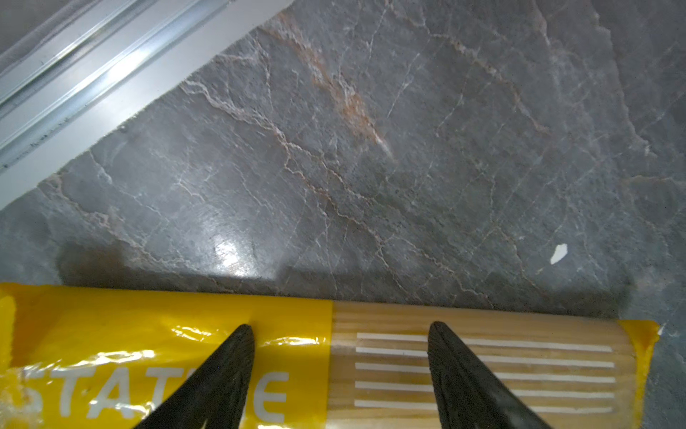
What's the straight-line gap from fingertip to the yellow bag at 111,322?
A) 55 millimeters
B) 88 millimeters

B

